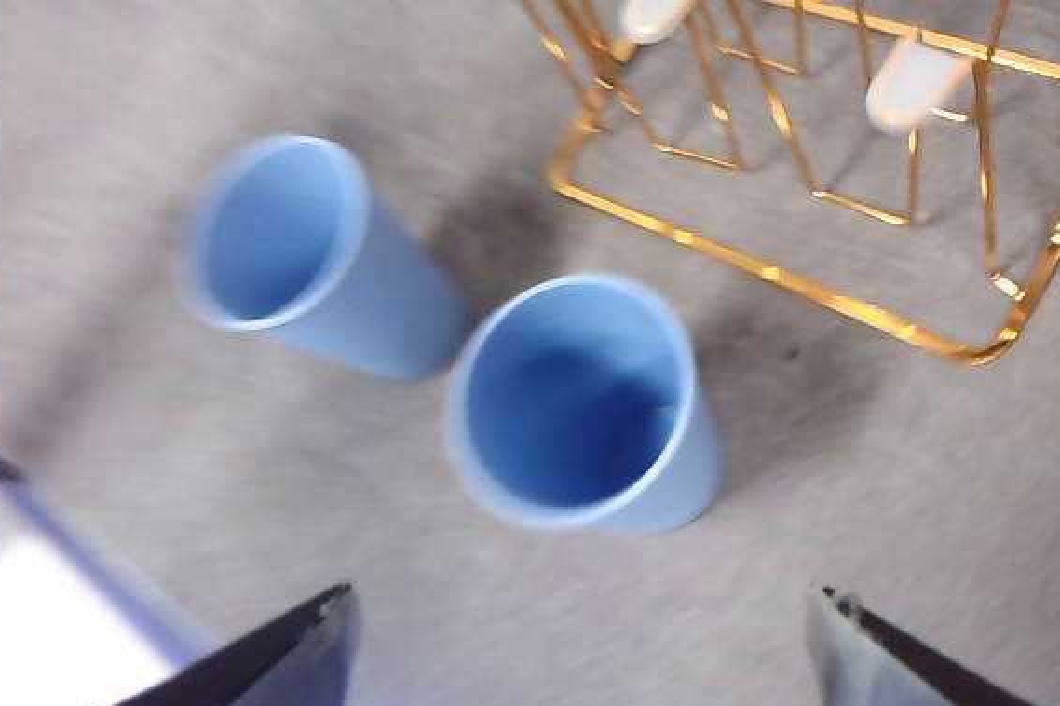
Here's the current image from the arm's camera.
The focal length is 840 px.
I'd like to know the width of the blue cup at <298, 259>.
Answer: I'd estimate 3.0 inches.
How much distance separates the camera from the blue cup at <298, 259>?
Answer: Maybe 15.1 inches.
